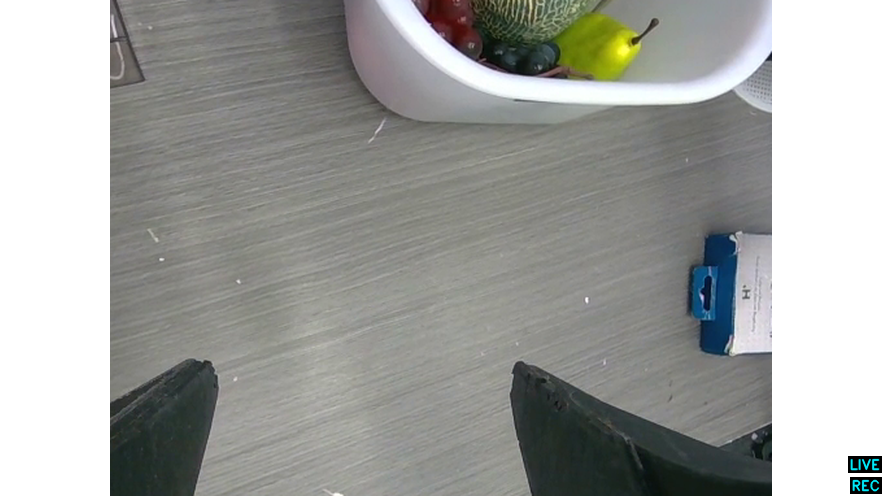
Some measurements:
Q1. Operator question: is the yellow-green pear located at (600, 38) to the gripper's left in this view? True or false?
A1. false

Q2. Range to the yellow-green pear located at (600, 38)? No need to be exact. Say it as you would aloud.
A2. thirty-six centimetres

